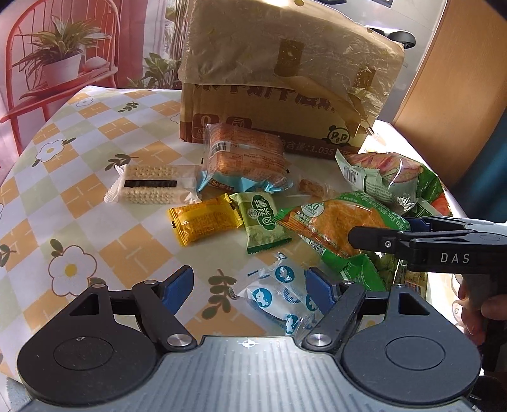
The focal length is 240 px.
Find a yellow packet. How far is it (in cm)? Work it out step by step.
Position in the image: (198, 221)
Edge pixels: (173, 228), (233, 207)
Size in the image = √((233 − 173)² + (228 − 207)²) = 64 px
Real size ≈ 6.7 cm
Distance from the camera = focal length × real size / size in the image = 240 × 6.7 / 64 = 25.1 cm
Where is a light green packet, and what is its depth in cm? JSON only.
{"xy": [257, 209], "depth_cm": 24.8}
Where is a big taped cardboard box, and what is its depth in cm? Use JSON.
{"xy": [317, 74], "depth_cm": 25.1}
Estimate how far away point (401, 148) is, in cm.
49.8
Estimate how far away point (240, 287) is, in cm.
20.8
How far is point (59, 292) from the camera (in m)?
0.159
